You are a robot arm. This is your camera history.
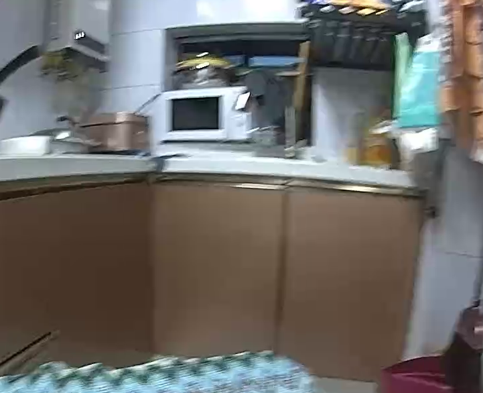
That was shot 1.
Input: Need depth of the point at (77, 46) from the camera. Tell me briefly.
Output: 1.60 m, roughly.
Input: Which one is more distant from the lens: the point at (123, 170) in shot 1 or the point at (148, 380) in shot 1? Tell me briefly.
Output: The point at (123, 170) in shot 1 is further away.
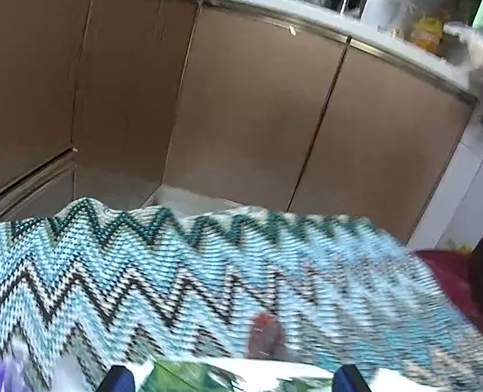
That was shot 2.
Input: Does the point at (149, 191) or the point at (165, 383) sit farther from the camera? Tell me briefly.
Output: It's the point at (149, 191).
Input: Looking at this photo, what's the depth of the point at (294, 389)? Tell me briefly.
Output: Close to 0.17 m.
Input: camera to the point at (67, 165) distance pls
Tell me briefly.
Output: 0.56 m, roughly.
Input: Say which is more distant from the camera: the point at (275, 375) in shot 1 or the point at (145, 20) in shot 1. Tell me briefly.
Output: It would be the point at (145, 20) in shot 1.
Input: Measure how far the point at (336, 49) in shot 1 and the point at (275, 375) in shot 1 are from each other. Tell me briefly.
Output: It comes to 1.38 m.
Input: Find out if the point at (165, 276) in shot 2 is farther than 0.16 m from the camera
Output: yes
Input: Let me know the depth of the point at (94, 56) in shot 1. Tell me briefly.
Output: Maybe 1.75 m.
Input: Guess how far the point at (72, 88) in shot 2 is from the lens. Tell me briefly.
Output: Estimated at 0.51 m.
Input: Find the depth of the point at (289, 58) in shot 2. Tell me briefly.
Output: About 1.02 m.
